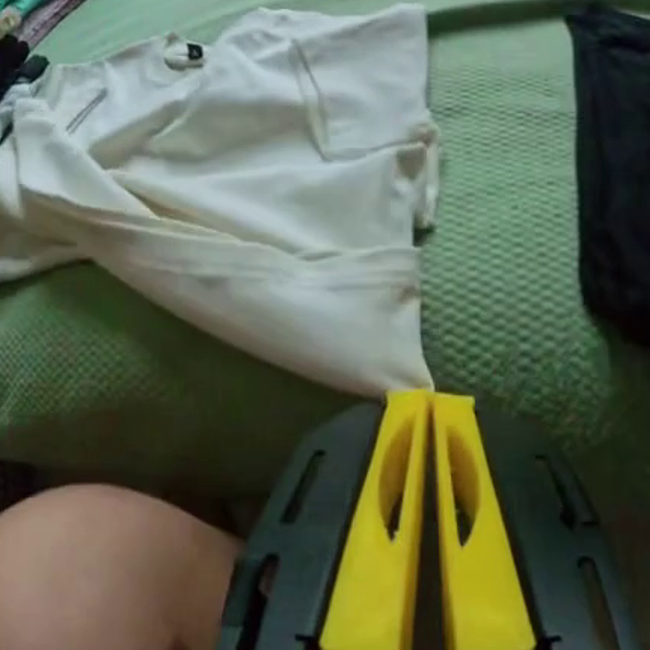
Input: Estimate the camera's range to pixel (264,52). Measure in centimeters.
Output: about 38 cm
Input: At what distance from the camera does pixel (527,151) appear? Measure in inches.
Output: about 11 in
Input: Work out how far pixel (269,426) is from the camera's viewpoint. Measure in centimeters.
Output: about 26 cm
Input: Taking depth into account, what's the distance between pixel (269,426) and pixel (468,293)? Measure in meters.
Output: about 0.14 m
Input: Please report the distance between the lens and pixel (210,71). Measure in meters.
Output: about 0.38 m
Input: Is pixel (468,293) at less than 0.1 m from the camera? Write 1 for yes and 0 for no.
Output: 0
